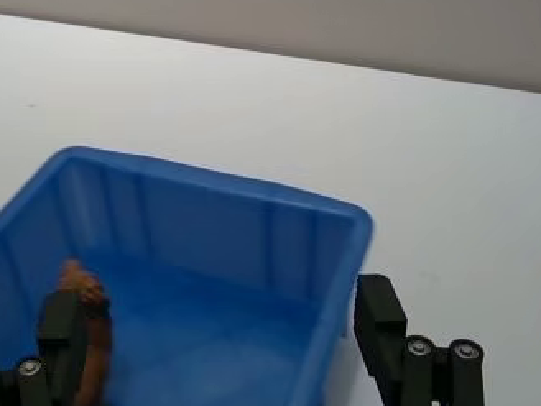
Query: Has point <499, 311> got more than 55 centimeters of space between it and the camera?
A. Yes
B. No
Result: B
Query: Which lies at a shorter distance from the camera: point <420, 30> or point <36, 316>?
A. point <36, 316>
B. point <420, 30>
Result: A
Query: Could you estimate how far point <51, 313> is from the camera?
A. 11.3 centimeters
B. 23.3 centimeters
C. 33.5 centimeters
D. 16.2 centimeters
Result: D
Query: What depth would a depth sensor at the camera report for point <499, 380>?
A. 21.8 centimeters
B. 33.6 centimeters
Result: B
Query: Order point <78, 22> and point <492, 229> by distance to the camera: which is closest?
A. point <78, 22>
B. point <492, 229>
Result: B
Query: Between point <492, 229> and point <78, 22>, what's the distance?
A. 64.4 centimeters
B. 44.9 centimeters
Result: B
